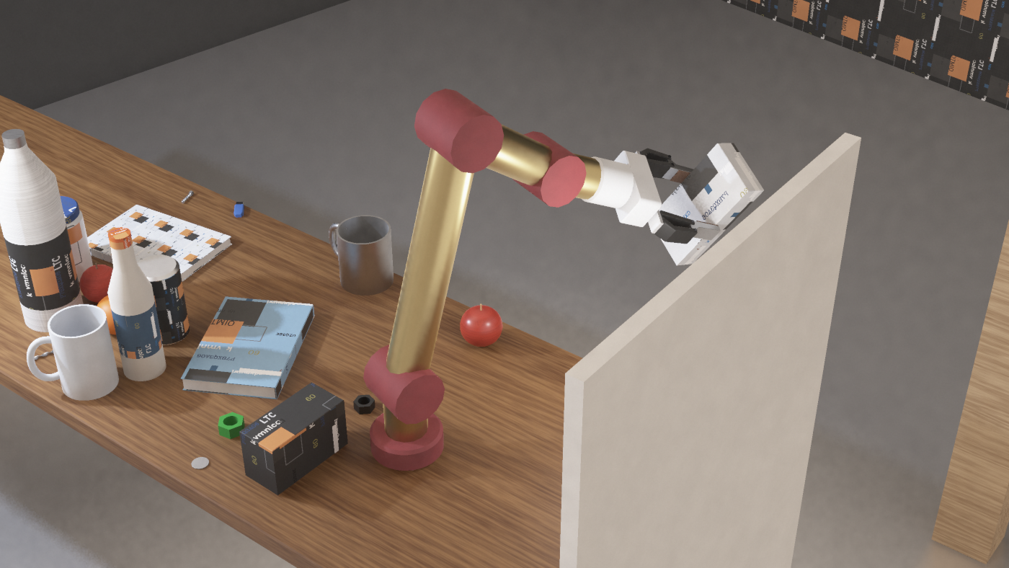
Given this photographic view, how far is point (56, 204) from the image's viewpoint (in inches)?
78.24

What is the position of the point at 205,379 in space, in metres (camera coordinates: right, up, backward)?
(-0.418, -0.134, -1.947)

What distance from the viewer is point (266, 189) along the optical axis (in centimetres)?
403.0

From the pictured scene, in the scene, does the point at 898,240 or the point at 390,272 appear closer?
the point at 390,272

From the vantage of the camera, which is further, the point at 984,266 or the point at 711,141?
the point at 711,141

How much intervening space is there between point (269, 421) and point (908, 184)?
2736 millimetres

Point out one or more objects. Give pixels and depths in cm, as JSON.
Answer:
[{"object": "book", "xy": [249, 348], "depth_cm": 200.6}, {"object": "box", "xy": [294, 438], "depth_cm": 176.9}]

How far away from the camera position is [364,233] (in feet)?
7.16

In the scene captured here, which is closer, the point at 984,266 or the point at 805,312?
the point at 805,312

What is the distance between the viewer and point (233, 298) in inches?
83.02

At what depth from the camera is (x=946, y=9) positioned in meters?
4.44

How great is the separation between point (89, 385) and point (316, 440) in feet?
1.18

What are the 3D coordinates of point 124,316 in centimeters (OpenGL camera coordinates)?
(-52.3, -4.4, -191.3)

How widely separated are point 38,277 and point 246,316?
0.30m

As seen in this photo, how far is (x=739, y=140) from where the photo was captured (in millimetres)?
4259

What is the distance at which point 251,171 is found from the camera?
4111 millimetres

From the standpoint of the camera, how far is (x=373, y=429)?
183.8 cm

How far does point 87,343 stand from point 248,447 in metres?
0.30
